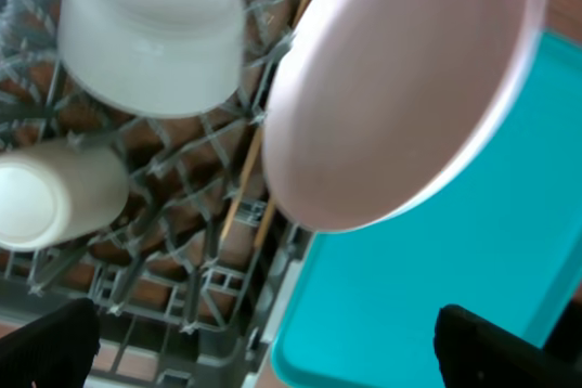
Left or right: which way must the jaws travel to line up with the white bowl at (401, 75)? right
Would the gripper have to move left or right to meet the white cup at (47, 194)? left
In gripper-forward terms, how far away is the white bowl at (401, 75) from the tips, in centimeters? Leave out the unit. 14.7
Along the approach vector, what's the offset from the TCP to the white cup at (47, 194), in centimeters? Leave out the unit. 10.6
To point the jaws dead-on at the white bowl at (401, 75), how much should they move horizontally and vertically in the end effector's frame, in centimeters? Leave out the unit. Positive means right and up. 7.9, 4.4
